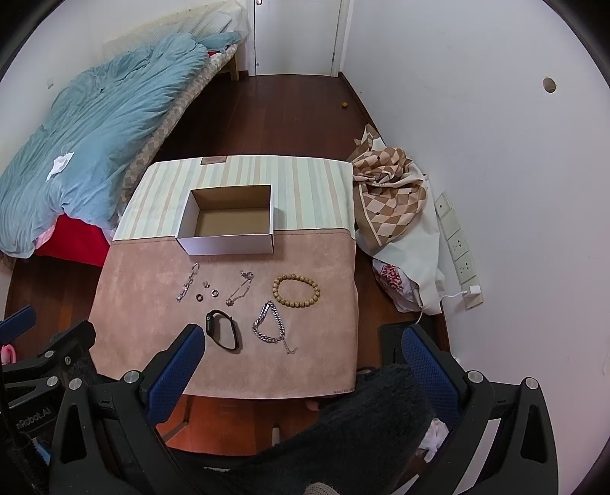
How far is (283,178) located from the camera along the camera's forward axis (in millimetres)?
551

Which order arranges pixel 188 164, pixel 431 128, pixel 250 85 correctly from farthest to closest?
pixel 250 85 > pixel 431 128 > pixel 188 164

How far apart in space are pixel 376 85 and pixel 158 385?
5.675 feet

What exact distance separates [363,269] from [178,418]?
934 millimetres

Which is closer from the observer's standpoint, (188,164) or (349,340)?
(349,340)

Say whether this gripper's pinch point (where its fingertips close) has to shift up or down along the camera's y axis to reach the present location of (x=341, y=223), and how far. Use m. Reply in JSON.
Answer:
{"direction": "up", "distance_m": 0.112}

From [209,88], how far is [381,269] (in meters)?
2.257

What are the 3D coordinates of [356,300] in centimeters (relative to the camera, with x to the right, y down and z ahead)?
(10.1, 7.8, 43.4)

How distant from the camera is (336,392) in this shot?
0.347 m

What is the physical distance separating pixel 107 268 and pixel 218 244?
0.311 metres

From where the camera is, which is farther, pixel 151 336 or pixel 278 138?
pixel 278 138

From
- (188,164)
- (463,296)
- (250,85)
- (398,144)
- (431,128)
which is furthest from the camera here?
(250,85)

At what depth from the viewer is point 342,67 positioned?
1.809 metres

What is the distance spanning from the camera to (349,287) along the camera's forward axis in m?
0.437

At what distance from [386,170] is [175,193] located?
29.75 inches

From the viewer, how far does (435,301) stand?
27.84 inches

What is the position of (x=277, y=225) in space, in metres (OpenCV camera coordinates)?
(-0.054, -0.070, 0.487)

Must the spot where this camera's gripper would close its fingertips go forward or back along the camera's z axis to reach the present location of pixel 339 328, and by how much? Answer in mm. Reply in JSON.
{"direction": "forward", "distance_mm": 270}

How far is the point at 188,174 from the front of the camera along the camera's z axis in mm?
546

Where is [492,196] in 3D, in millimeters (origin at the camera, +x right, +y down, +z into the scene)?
(568, -188, 518)

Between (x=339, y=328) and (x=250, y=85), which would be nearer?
(x=339, y=328)

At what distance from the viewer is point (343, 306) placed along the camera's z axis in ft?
1.373

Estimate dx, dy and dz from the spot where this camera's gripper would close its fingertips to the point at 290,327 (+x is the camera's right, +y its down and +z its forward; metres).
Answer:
(-0.023, 0.082, 0.266)

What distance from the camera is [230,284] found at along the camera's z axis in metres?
0.422

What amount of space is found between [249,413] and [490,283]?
88.7 centimetres

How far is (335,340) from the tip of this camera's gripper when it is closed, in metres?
0.286

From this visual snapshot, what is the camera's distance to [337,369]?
36.7 centimetres
